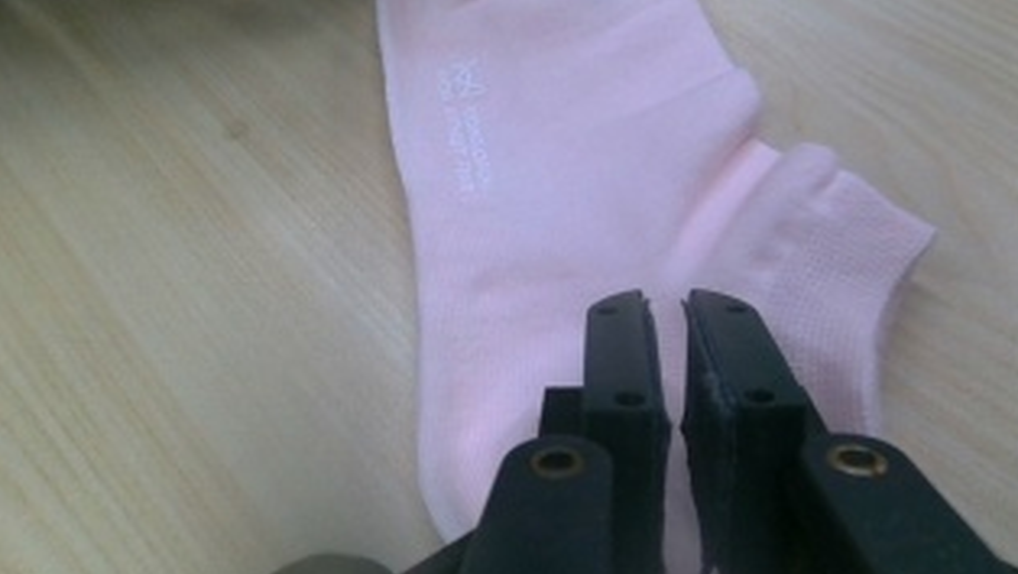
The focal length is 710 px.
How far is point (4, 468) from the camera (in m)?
0.123
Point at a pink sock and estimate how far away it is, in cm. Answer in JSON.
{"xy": [598, 186], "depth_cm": 13.1}
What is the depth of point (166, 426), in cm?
12.6
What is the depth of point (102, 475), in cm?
12.1
